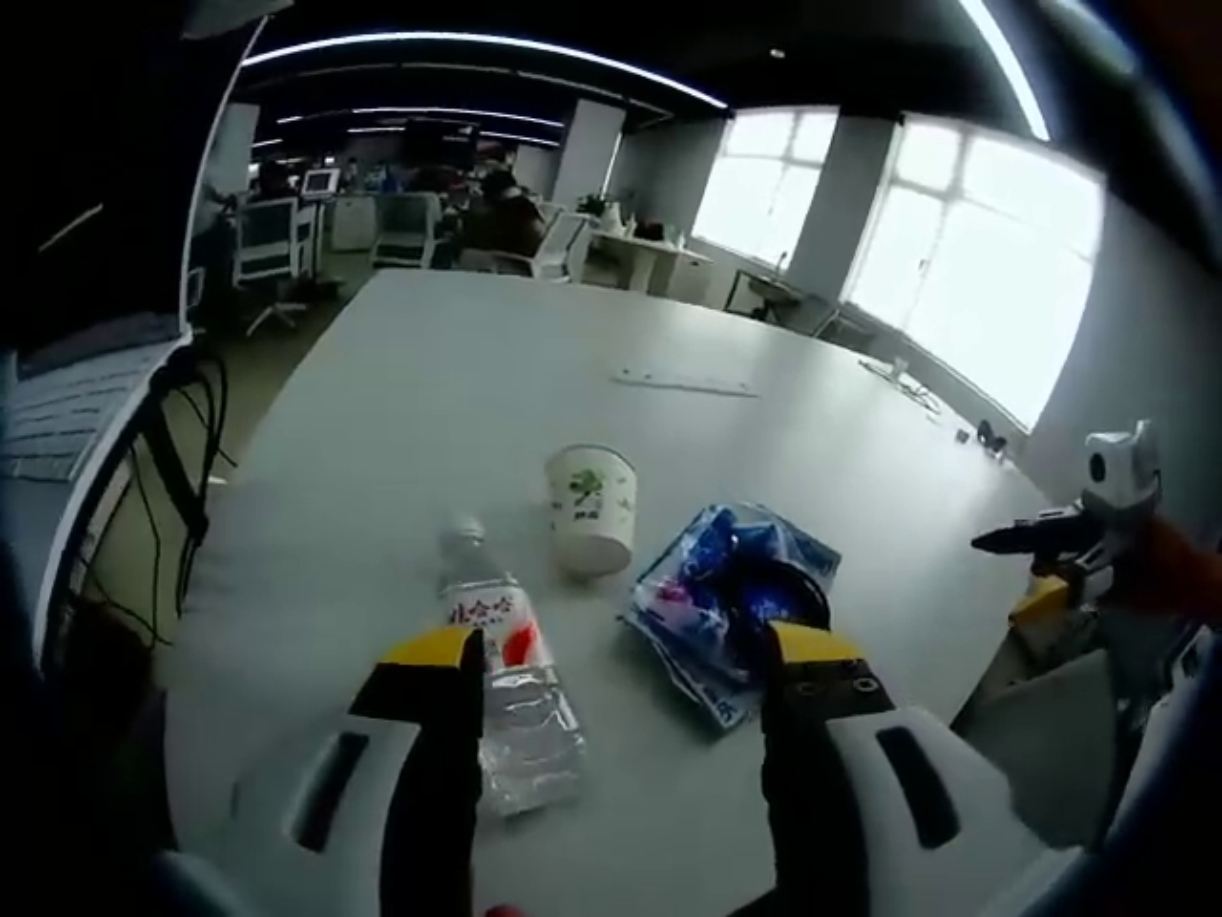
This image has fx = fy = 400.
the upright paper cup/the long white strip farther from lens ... The long white strip
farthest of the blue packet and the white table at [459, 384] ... The white table
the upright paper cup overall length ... 9 centimeters
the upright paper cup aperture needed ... 6 centimeters
